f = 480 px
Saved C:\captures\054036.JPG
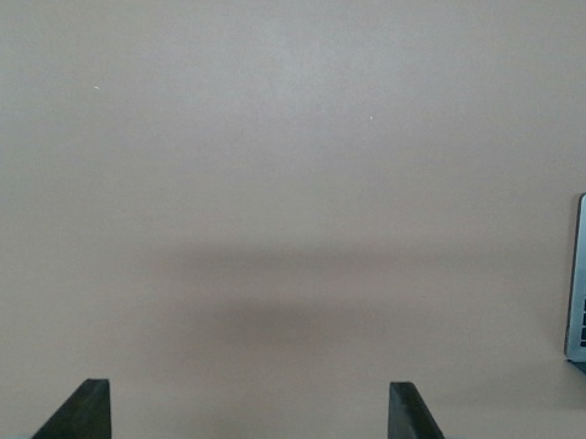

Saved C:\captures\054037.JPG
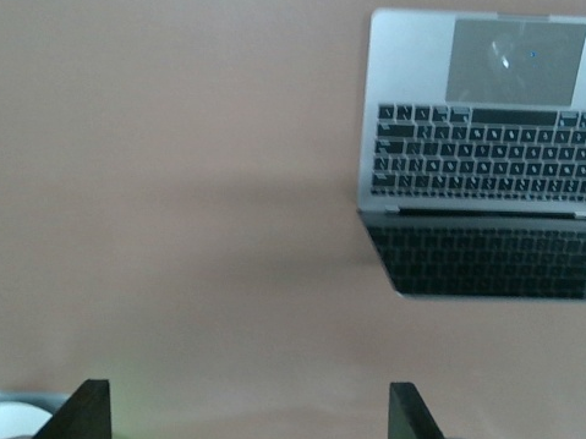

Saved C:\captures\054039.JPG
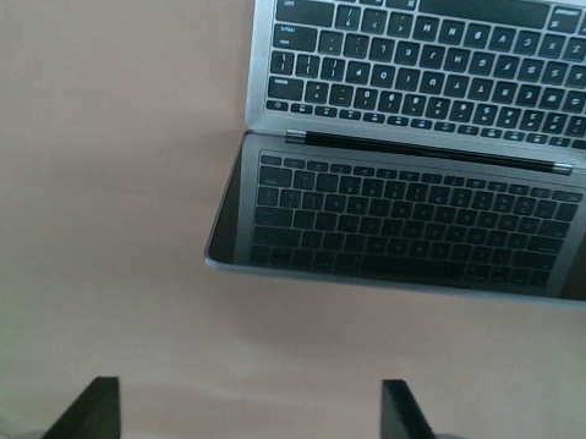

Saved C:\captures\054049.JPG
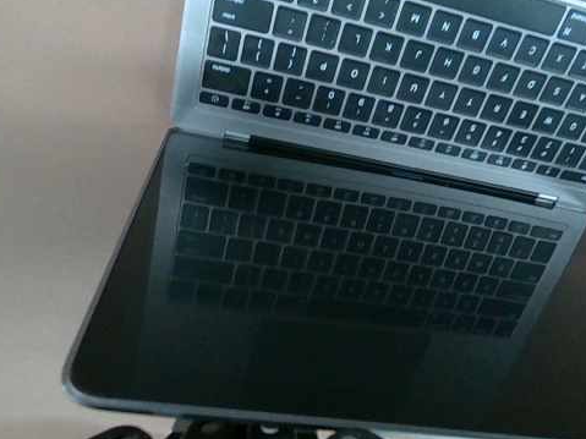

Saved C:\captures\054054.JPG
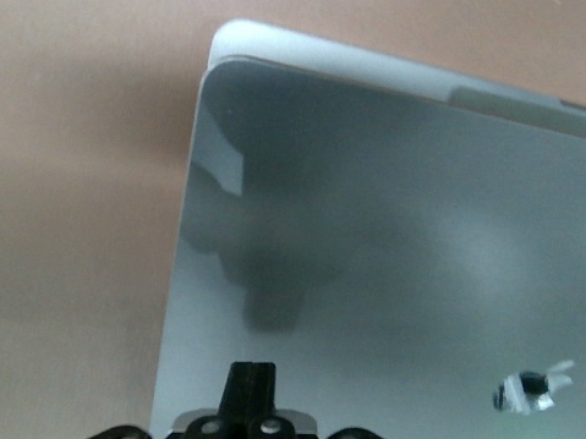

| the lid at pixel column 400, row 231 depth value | 18.7 cm. |
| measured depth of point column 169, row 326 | 19.5 cm. |
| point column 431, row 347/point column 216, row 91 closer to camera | Point column 216, row 91. |
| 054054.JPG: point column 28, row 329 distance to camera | 19.4 cm. |
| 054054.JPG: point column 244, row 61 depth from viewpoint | 15.4 cm. |
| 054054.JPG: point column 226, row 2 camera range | 15.1 cm. |
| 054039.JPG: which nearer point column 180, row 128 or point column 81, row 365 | Point column 180, row 128. |
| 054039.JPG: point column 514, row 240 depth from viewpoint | 26.1 cm. |
